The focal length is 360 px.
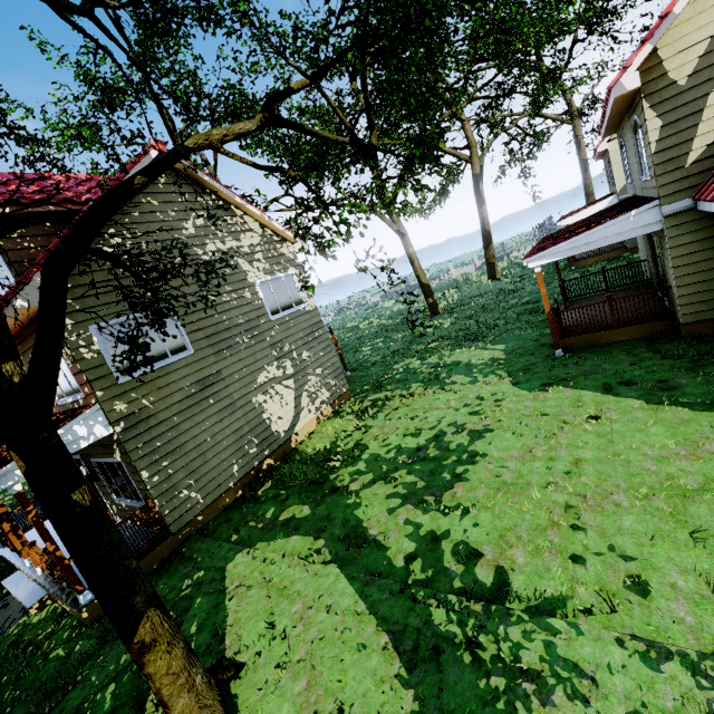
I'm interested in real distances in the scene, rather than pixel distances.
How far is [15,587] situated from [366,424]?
10.1 metres

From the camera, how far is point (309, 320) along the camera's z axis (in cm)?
1353

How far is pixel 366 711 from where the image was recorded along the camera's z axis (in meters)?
3.93

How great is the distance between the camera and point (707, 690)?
10.2 feet

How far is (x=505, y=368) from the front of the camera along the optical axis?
11.6 metres

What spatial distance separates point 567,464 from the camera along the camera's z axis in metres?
6.43

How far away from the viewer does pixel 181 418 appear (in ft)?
29.8

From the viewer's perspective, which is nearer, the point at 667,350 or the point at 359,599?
the point at 359,599

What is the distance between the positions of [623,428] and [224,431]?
9.34 metres

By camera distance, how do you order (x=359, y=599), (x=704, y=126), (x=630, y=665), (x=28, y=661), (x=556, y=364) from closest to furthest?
(x=630, y=665), (x=359, y=599), (x=28, y=661), (x=704, y=126), (x=556, y=364)

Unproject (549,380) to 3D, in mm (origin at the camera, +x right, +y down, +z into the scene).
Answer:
(5243, 654, 9727)

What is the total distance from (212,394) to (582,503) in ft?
28.7

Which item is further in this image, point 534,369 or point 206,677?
point 534,369

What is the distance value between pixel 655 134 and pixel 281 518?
12284 mm

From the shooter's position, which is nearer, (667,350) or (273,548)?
(273,548)

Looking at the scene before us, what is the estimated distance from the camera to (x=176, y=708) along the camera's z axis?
13.5 feet

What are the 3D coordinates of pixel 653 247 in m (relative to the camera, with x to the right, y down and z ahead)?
(9.89, -3.67, 11.92)

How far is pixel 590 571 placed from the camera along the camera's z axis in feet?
14.7

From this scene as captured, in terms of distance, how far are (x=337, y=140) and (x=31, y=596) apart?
1202cm

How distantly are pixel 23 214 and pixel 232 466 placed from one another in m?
7.49

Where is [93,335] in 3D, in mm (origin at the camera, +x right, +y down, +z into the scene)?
(-5811, -479, 7863)

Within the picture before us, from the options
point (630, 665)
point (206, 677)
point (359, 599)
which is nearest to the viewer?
point (630, 665)

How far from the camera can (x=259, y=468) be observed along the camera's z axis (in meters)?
10.7
